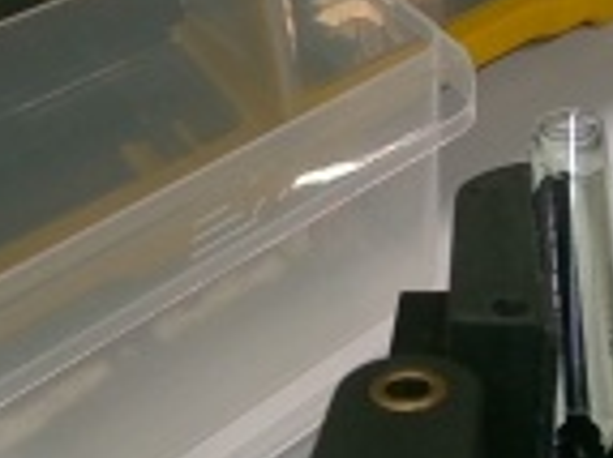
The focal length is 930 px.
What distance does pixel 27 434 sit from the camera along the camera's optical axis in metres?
0.190

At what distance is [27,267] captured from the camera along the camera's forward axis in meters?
0.151

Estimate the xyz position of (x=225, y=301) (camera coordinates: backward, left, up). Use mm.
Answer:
(-200, 16, -15)

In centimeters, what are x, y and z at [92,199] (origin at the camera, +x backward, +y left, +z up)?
(-26.5, 5.5, 0.8)

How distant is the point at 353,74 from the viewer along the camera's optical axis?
0.217 m

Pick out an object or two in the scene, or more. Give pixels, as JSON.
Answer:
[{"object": "small clear vial", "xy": [585, 288]}]

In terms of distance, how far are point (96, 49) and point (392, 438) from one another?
179 mm

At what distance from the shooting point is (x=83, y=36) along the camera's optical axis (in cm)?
22.1

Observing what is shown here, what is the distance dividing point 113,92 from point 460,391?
0.190 m

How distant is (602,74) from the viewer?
1.048ft

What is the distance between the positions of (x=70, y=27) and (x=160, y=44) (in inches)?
1.05

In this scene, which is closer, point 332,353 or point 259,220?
point 259,220

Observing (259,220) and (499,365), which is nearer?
(499,365)

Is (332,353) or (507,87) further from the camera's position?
(507,87)

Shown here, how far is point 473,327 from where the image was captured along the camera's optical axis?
0.074m

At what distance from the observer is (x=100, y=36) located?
22.5 centimetres

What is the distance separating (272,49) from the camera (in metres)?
0.250

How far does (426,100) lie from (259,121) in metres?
0.108
